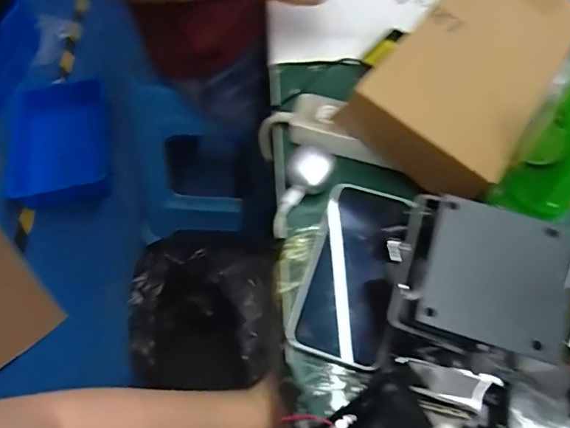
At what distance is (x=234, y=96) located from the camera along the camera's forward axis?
28.54 inches

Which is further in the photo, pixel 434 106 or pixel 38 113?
pixel 38 113

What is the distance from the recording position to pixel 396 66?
0.410m

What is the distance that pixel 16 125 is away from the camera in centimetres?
132.8

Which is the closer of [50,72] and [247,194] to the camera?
[247,194]

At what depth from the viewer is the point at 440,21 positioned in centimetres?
43.0

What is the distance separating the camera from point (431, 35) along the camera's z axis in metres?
0.427

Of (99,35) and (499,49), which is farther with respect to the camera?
(99,35)

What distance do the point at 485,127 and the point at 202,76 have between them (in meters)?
0.419

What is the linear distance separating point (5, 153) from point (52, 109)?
0.602 feet

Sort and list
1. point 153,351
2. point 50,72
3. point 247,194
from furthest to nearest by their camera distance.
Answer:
1. point 50,72
2. point 247,194
3. point 153,351

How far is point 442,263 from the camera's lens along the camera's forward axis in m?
0.282

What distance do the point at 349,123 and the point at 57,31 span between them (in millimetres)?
1374

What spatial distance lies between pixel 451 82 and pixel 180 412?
0.392 metres

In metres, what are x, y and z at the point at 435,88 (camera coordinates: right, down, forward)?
(0.137, -0.115, 0.424)

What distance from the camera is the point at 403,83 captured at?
16.22 inches

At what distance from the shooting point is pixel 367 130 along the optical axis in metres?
0.423

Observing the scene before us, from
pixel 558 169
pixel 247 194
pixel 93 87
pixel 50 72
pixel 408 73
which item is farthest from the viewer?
pixel 50 72

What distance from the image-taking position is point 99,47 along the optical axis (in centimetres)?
135.6

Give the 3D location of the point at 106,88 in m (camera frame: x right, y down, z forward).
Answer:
(-0.484, -0.338, 1.232)

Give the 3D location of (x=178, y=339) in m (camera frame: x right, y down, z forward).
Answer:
(-0.154, 0.180, 0.658)

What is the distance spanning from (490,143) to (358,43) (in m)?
0.200

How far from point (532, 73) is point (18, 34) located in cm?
137.8
